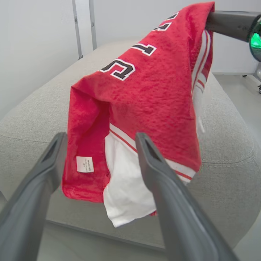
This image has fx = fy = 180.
- Depth to the white tag located at (85, 164), please. Answer in cm.
- About 26.4 cm.
- Is the spot at pixel (80, 30) at a shallower depth than the spot at pixel (111, 229)? Yes or no?
- No.
- how far is it the spot at pixel (80, 30) to the white tag located at (85, 164)
Answer in cm.
- About 138.7 cm.
- For this image, determine the depth of the spot at pixel (16, 143). Answer in cm.
- About 32.1 cm.
- Give me the depth of the spot at pixel (251, 84). Answer in cm.
- About 144.5 cm.
- Verify: the spot at pixel (145, 88) has smaller depth from the camera than the spot at pixel (210, 154). Yes or no?
- Yes.
